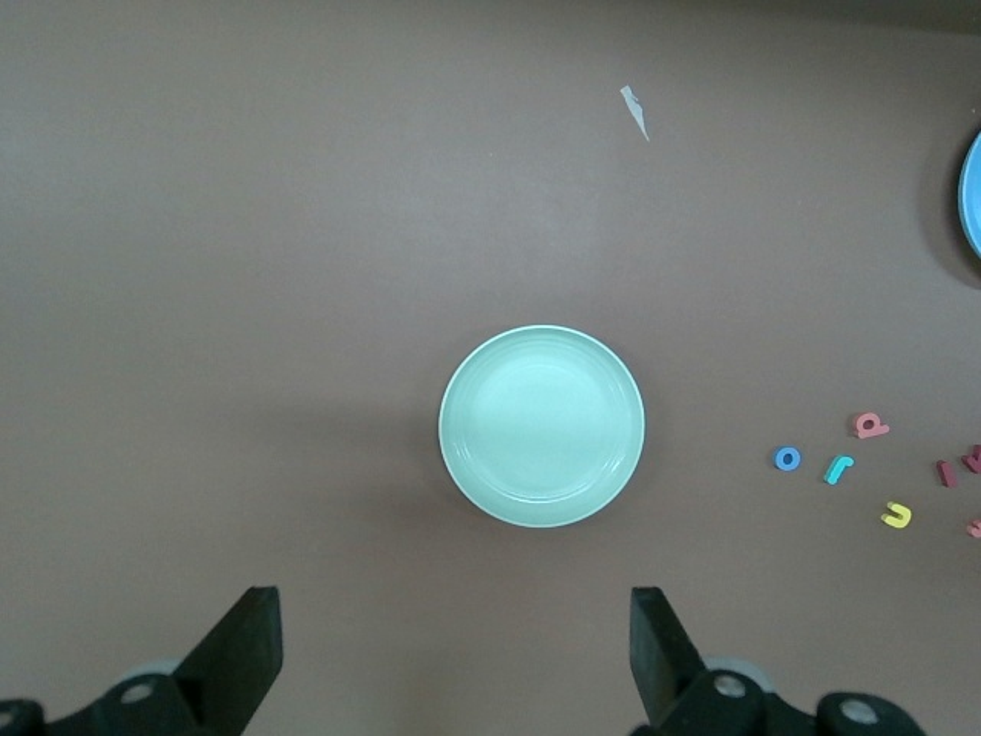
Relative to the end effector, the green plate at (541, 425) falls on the right.
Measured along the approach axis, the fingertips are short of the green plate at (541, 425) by 0.425 m.
